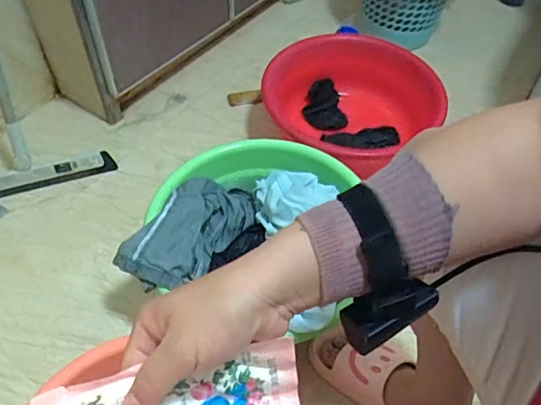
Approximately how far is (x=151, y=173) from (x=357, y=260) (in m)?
0.729

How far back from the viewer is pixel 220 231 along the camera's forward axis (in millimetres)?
744

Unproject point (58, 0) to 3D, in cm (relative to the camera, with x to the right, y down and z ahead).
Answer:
(-36.9, -35.3, 83.1)

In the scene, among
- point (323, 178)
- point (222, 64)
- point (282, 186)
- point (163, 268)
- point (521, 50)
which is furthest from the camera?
point (521, 50)

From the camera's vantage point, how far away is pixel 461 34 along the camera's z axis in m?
1.203

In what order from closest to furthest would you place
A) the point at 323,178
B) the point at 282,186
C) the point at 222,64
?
the point at 282,186 < the point at 323,178 < the point at 222,64

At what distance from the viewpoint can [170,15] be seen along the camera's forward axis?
1007 mm

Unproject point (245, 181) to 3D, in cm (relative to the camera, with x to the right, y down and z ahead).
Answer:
(-4.6, -3.9, 85.7)

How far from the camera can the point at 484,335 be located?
385 mm

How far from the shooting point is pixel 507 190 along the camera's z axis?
0.973ft

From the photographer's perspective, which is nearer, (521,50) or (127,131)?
(127,131)

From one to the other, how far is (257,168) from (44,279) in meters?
0.401

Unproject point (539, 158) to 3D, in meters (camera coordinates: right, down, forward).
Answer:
(0.173, -0.028, 0.296)

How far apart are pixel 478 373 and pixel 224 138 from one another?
0.738 m

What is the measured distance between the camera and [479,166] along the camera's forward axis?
0.301 metres

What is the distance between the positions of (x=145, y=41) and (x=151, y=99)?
12.3 centimetres

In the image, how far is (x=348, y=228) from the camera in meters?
0.295

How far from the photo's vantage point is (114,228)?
87.2cm

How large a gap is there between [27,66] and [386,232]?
95.3 centimetres

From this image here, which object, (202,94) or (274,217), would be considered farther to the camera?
(202,94)

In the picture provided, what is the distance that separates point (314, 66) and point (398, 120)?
21.6 cm

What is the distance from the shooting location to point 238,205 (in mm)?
759
